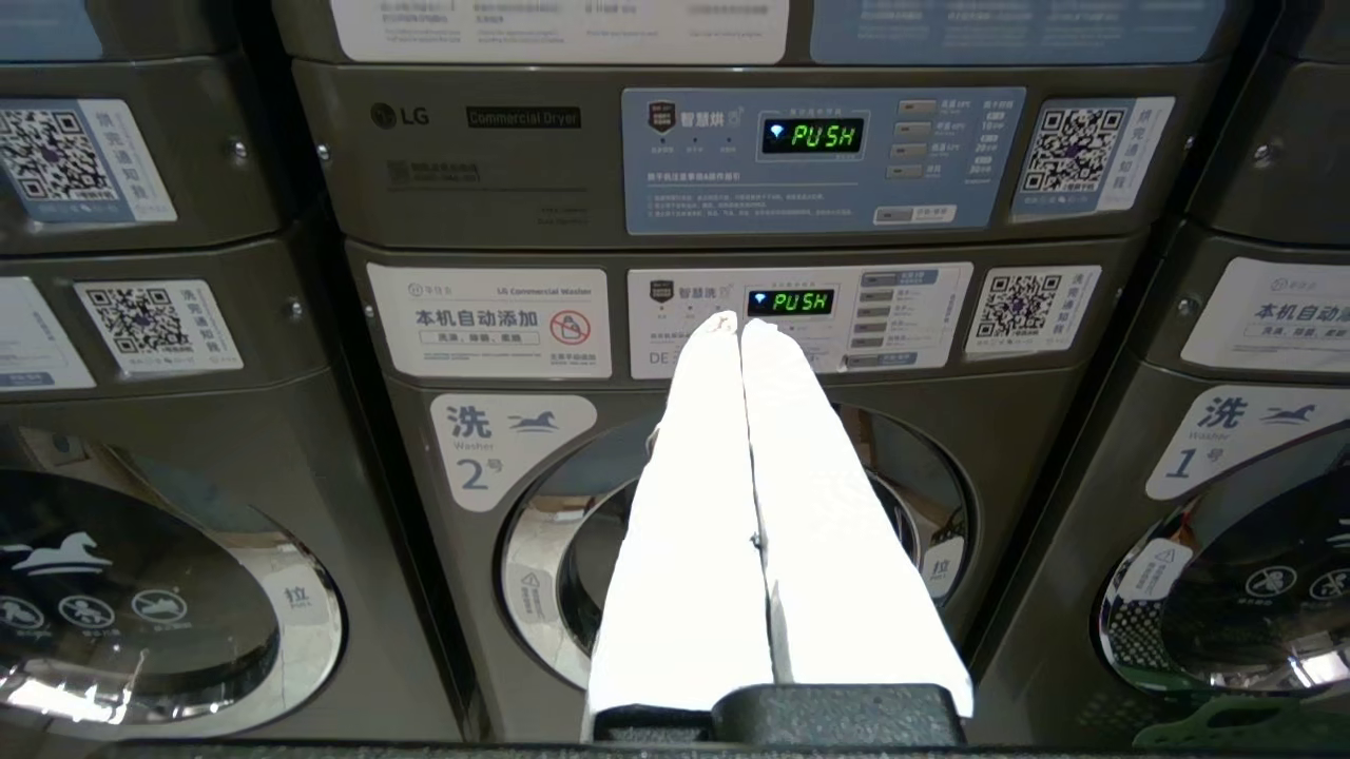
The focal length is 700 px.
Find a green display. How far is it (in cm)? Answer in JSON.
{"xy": [789, 304], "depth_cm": 56.7}
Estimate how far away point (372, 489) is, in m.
0.72
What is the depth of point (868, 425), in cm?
66.3
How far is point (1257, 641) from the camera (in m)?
0.87
